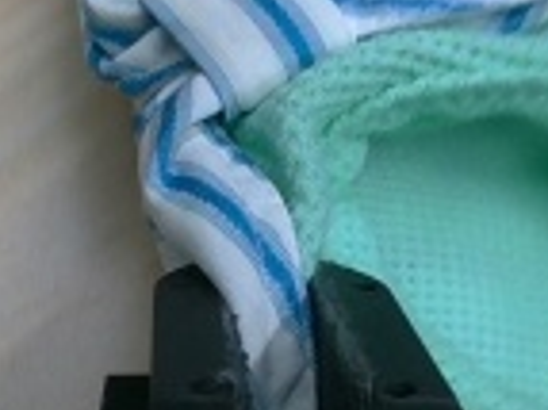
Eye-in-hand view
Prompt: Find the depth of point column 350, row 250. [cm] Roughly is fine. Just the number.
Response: 12

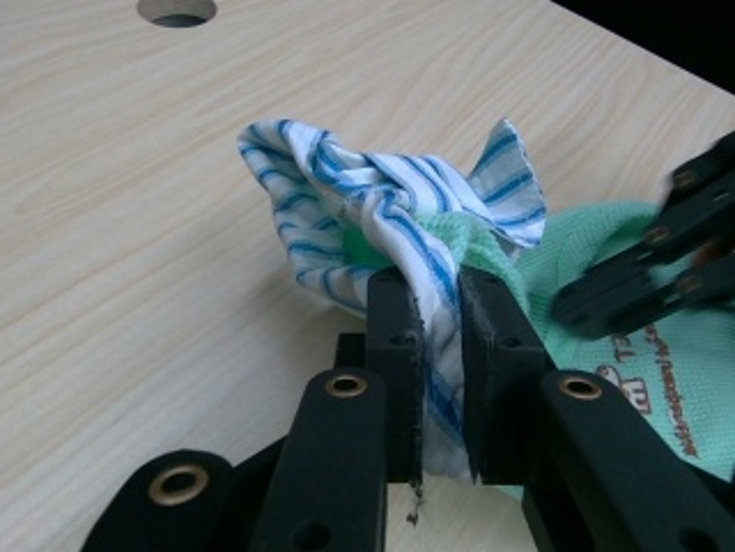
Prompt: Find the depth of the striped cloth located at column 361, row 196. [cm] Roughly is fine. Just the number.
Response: 11

